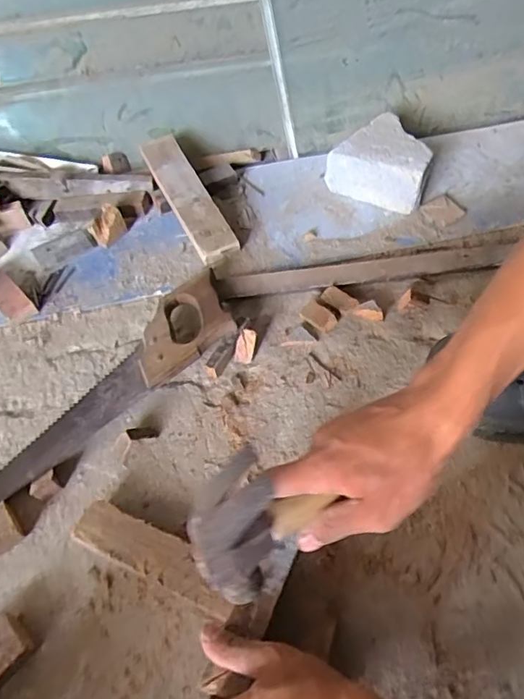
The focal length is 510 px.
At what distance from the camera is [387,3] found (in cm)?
73.5

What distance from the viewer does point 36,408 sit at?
594 mm

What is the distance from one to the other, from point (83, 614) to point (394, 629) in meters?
0.260

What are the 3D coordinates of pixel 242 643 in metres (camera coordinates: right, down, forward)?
(-0.011, 0.208, 0.385)

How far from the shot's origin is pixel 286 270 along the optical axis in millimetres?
644

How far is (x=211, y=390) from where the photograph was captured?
1.905 feet

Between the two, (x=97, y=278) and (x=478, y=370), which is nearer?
(x=478, y=370)

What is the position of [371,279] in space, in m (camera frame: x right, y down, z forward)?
(0.140, -0.089, 0.629)

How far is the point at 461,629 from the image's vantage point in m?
0.419

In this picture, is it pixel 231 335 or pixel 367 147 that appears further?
pixel 367 147

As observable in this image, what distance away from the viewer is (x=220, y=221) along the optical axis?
679 mm

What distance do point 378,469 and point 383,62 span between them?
69.6 cm

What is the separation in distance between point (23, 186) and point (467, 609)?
735 mm

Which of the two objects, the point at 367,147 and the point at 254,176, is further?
the point at 254,176

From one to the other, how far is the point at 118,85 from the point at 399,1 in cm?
44.2

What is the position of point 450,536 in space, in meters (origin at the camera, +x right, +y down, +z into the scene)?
(0.169, 0.165, 0.452)

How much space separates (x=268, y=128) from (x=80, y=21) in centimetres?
29.3

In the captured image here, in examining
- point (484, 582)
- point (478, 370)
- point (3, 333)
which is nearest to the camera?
point (478, 370)

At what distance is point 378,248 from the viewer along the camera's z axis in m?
0.667

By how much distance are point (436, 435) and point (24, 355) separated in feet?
1.646

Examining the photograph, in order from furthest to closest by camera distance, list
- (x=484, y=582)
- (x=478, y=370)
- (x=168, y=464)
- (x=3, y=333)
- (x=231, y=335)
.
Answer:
(x=3, y=333), (x=231, y=335), (x=168, y=464), (x=484, y=582), (x=478, y=370)

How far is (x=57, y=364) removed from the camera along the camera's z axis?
2.040 feet

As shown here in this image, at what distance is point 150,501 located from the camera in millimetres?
516
